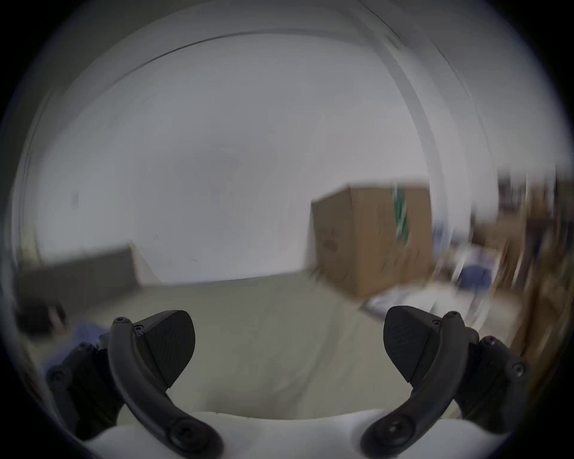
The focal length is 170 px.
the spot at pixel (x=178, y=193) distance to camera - 1120 millimeters
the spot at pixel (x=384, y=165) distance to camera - 1374 millimeters
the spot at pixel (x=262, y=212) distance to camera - 1220 millimeters
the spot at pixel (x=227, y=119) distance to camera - 1168 millimeters
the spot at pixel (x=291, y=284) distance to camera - 1167 millimeters
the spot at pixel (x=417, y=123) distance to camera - 1482 millimeters
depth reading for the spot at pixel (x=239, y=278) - 1192 millimeters
